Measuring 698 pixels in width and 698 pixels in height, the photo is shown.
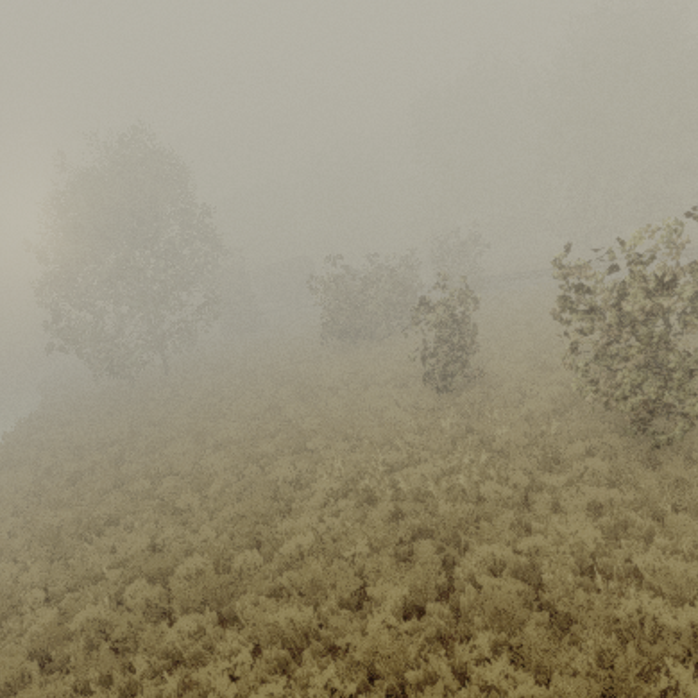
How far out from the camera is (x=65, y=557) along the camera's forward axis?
11812mm

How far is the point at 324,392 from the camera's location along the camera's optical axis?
70.3 ft

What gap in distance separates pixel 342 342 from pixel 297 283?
91.3 ft

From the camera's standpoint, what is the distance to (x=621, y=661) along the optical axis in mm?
5628

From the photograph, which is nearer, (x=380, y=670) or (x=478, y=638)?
(x=380, y=670)

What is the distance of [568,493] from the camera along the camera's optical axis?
9751 mm

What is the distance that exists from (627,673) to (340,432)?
35.1 feet

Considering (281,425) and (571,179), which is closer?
(281,425)

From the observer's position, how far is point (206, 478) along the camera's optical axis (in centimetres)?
1454

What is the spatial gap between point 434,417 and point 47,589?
965cm

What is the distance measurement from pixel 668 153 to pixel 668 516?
33619 millimetres

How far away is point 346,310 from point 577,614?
2374 centimetres

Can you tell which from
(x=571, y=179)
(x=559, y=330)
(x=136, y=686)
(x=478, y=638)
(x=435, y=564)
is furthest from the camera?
(x=571, y=179)

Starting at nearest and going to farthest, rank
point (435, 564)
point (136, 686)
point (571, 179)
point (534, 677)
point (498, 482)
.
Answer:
point (534, 677) → point (136, 686) → point (435, 564) → point (498, 482) → point (571, 179)

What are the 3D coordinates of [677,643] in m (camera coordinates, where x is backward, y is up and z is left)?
(-5.85, -2.99, -3.27)

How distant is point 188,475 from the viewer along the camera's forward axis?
52.0ft

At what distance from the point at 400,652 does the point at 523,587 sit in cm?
181

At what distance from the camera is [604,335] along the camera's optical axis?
455 inches

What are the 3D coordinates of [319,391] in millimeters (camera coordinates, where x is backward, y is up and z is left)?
(-22132, -1719, 1223)

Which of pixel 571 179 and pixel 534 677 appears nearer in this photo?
pixel 534 677
